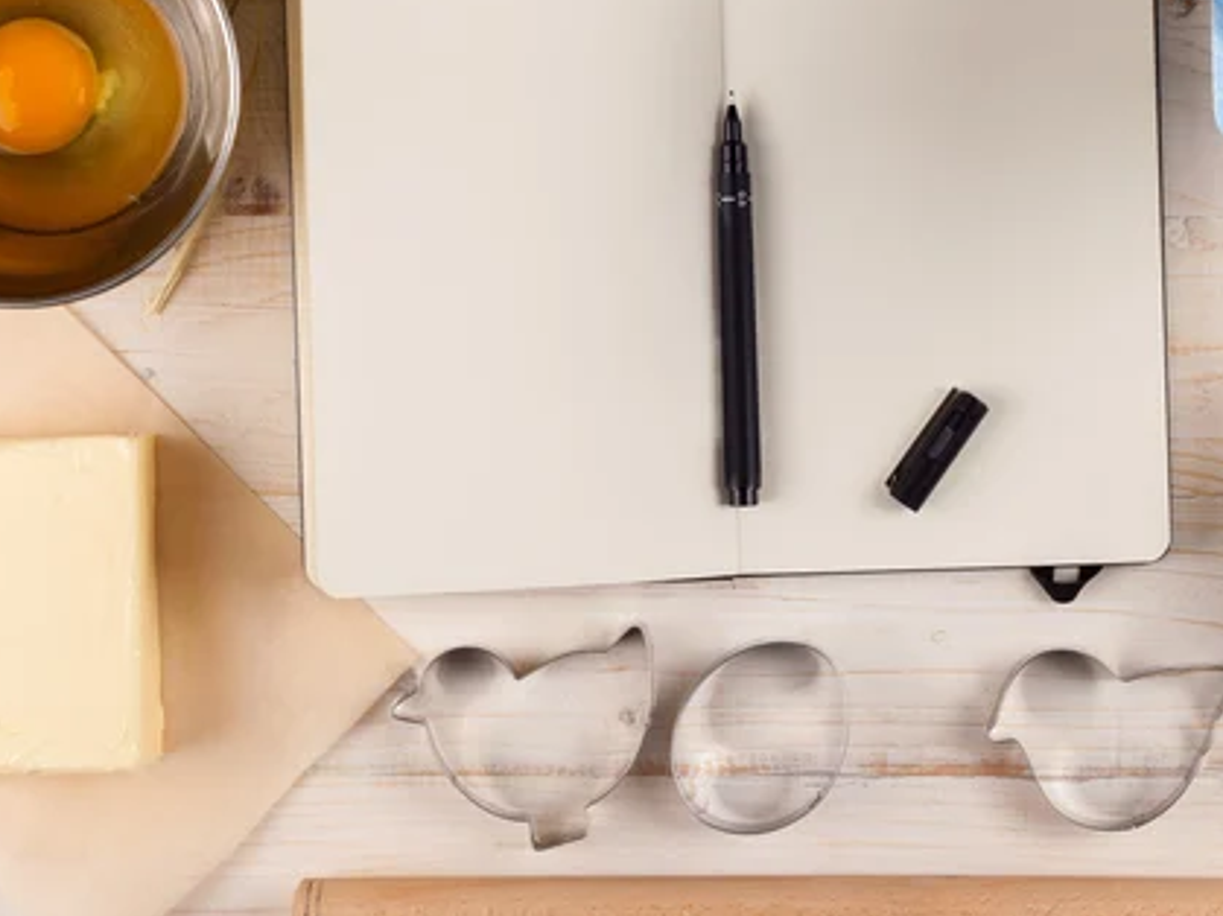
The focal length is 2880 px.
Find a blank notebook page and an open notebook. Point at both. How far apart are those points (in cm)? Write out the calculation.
Blank notebook page: pixel (509, 237), depth ~ 86.0 cm
Open notebook: pixel (602, 226), depth ~ 86.1 cm
Gap across the image ~ 2.8 cm
Depth gap = 86.1 - 86.0 = 0.1 cm
Distance = sqrt(gap across the image**2 + depth gap**2) = sqrt(2.8**2 + 0.1**2) = 2.8 cm
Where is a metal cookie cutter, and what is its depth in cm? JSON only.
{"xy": [535, 730], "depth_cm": 87.2}
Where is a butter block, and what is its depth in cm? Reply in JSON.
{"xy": [48, 605], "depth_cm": 84.8}
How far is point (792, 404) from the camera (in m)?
0.86
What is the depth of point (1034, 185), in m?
0.86
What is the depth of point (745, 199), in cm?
85.2
